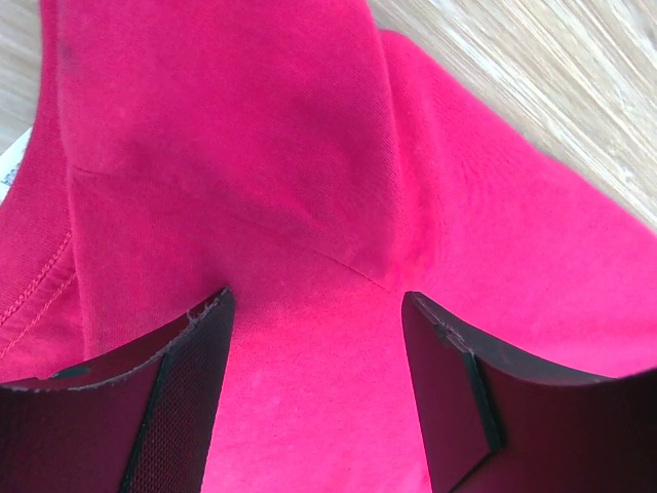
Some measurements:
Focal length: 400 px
**Report the depth value at the spot at 388,301. I need it in inches.**
around 6.7 in

**How far does the spot at 502,105 lie from the point of view of this shot? I need it in inches.**
around 6.5 in

**depth of the spot at 148,137
I need it in inches.**
around 4.9 in

**Depth check: which is nearer the camera, the spot at 446,384 or the spot at 377,267?**
the spot at 446,384

**What distance is the spot at 557,84 from the camera at? I need it in inches.**
around 6.7 in

**What's the distance from my viewpoint to the spot at 249,281? I need it in inches.**
around 5.9 in

**How long would a straight line from the spot at 502,105 to the spot at 446,384 be? I need it in inches.**
around 4.7 in

**How far is the spot at 388,301 to the spot at 148,137? I need it in inches.**
around 4.3 in

